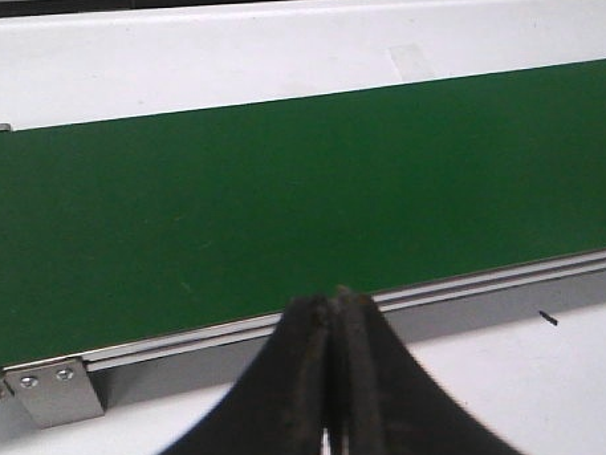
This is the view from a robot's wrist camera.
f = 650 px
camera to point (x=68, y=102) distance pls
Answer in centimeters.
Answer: 49.3
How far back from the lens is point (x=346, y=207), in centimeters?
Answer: 36.5
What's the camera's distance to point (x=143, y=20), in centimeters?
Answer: 55.4
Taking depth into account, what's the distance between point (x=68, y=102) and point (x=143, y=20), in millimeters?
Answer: 110
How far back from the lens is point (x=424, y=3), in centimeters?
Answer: 59.5
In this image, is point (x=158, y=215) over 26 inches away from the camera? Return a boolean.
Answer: False
